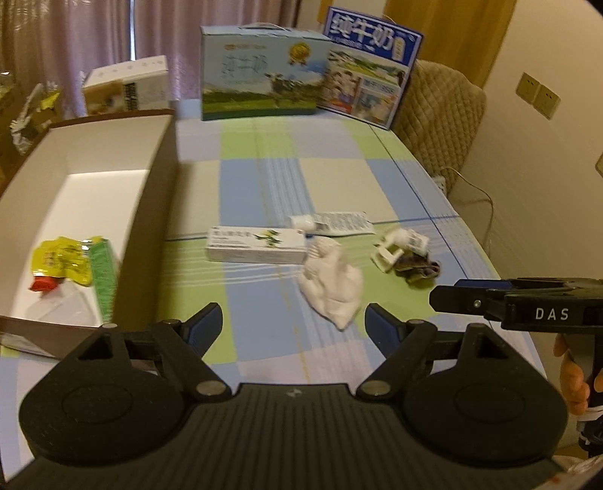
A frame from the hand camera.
### How long is the flat white medicine box at (257,245) in actual size?
close to 12.3cm

### How far does the camera sit from the small white bottle at (410,239)?
34.7cm, roughly.

### The green packet at (103,275) or the white tube at (332,222): which one is nearer the camera?
The green packet is closer.

### If I'm looking through this camera, how far away is the crumpled white cloth at (330,285)?
29.4cm from the camera.

### How wide is the flat white medicine box at (257,245), so I know how far to open the claw?
4.4cm, roughly.

### Which is nearer to us in this shot, the yellow pouch at (62,260) or the padded chair at (441,110)?
The closer one is the yellow pouch.

